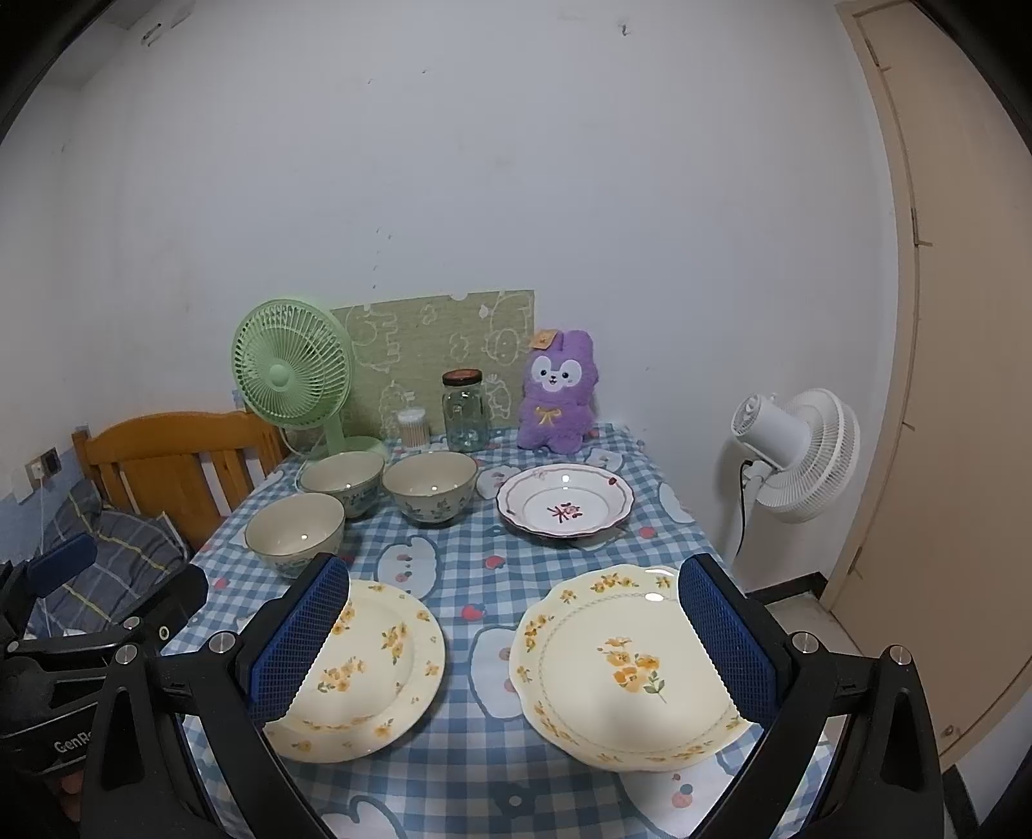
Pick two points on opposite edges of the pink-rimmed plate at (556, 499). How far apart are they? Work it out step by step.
Physical size ≈ 17.3 cm
Edge pixels: (497, 501), (633, 501)
Size in pixels = 633 − 497 = 136 px
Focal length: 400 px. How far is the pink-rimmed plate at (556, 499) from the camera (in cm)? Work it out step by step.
Distance = focal length × physical size ÷ size in pixels = 400 × 17.3 ÷ 136 = 50.9 cm
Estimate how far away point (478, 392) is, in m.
0.69
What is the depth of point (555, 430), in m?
0.68
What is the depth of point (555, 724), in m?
0.23
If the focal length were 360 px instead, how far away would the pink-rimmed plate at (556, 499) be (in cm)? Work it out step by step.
Distance = focal length × physical size ÷ size in pixels = 360 × 17.3 ÷ 136 = 45.8 cm
